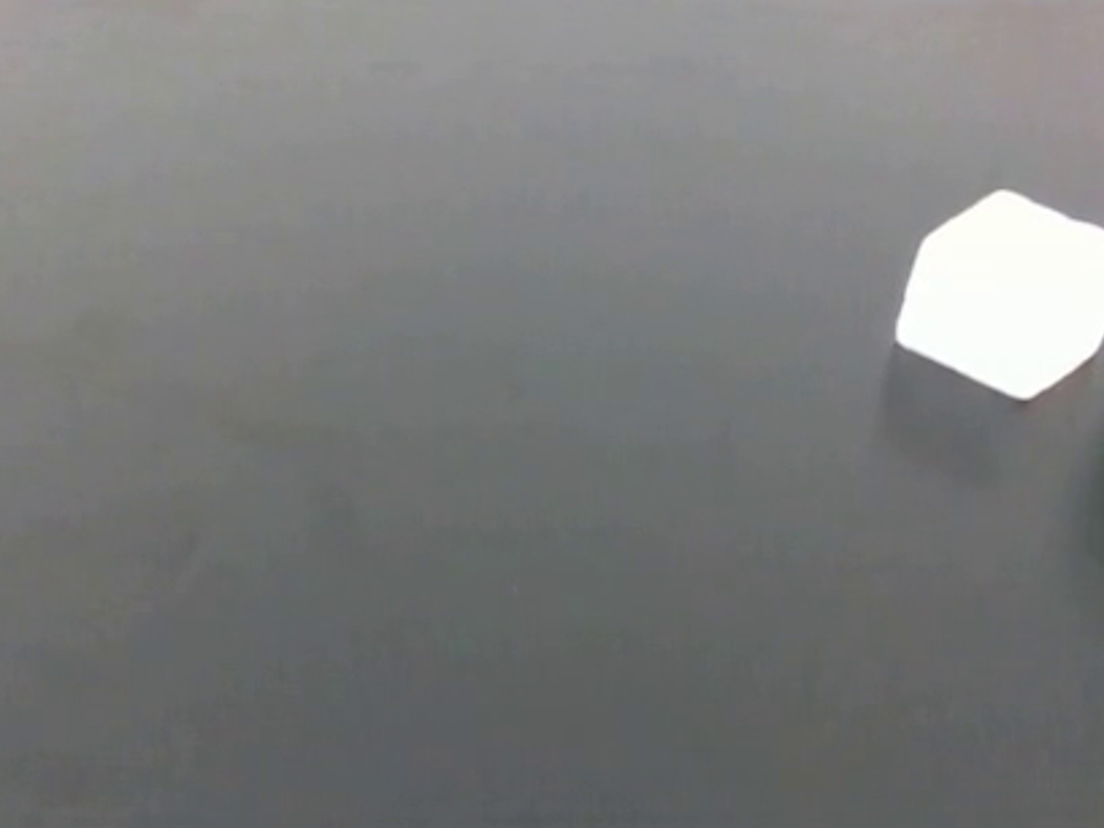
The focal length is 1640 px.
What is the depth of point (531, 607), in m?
0.303
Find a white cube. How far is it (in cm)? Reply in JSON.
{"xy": [1013, 290], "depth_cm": 36.1}
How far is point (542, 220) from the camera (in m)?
0.425
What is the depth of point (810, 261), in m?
0.417
